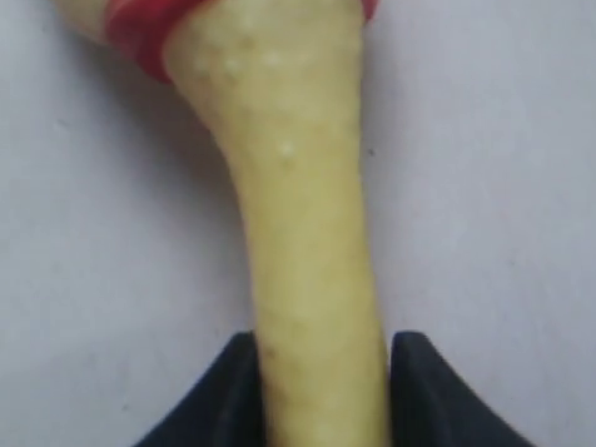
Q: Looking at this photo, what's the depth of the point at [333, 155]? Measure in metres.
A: The distance from the camera to the point at [333, 155] is 0.095 metres.
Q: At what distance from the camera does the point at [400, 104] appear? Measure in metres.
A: The photo places the point at [400, 104] at a depth of 0.153 metres.
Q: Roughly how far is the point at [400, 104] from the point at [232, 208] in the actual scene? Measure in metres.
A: From the point at [400, 104] to the point at [232, 208] it is 0.049 metres.
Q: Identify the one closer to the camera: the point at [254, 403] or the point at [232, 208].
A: Depth-wise, of the point at [254, 403] and the point at [232, 208], the nearer is the point at [254, 403].
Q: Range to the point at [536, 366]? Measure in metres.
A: The estimated depth of the point at [536, 366] from the camera is 0.146 metres.
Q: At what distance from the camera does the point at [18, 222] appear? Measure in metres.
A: The point at [18, 222] is at a depth of 0.141 metres.
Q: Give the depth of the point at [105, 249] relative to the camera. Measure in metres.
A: The photo places the point at [105, 249] at a depth of 0.141 metres.
